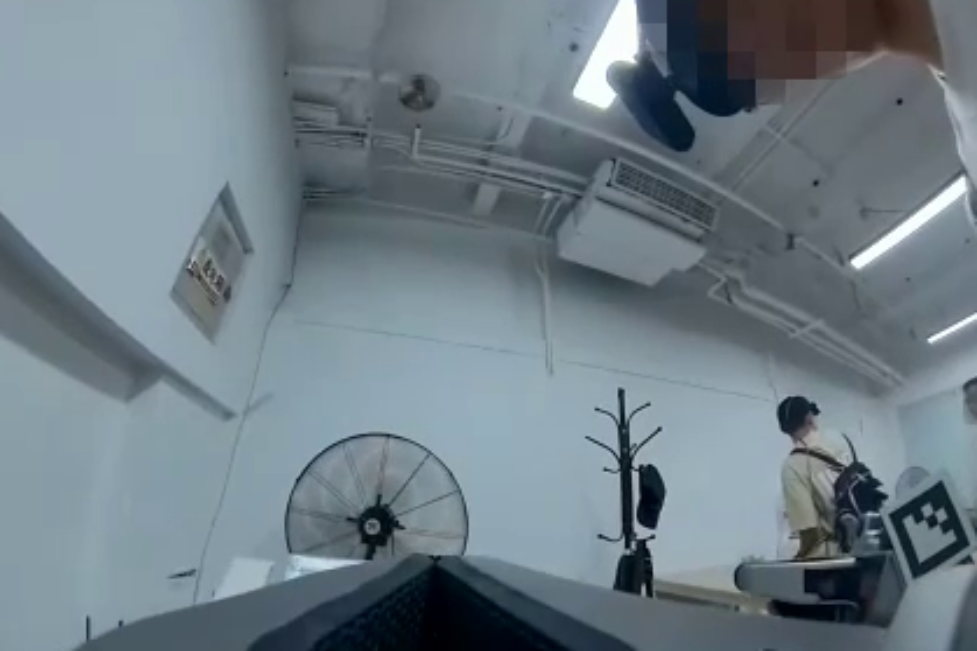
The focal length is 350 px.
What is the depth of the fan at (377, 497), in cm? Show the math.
True size ≈ 73.4 cm
Edges: (290, 497), (462, 497)
Size in the image = 462 - 290 = 172 px
Distance = focal length * true size / size in the image = 350 * 73.4 / 172 = 149.4 cm
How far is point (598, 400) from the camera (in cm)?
221.4
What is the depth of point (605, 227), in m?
2.045
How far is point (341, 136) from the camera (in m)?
1.847
